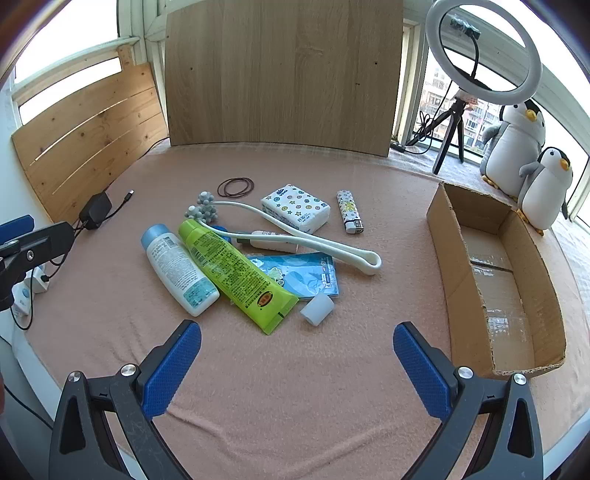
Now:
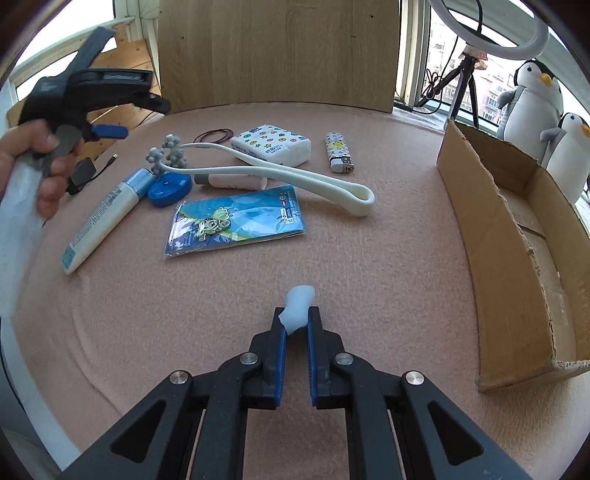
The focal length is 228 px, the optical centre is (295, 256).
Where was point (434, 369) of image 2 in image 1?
hidden
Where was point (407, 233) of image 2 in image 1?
[403, 285]
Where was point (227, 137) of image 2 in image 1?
[249, 188]
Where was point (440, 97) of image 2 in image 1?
[430, 134]
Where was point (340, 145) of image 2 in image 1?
[351, 206]
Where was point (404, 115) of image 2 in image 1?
[397, 157]
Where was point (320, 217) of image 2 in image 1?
[343, 276]
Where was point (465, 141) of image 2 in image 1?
[450, 209]
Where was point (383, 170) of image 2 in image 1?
[384, 228]
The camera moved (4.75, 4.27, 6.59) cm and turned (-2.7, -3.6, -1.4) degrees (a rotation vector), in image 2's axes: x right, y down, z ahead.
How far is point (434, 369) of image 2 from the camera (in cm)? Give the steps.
Match in image 1: hidden, so can't triangulate
Depth ≈ 10.3 cm
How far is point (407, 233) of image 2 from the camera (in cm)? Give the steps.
Match in image 1: (403, 285)
Lens distortion: too large to triangulate
Depth ≈ 16.3 cm
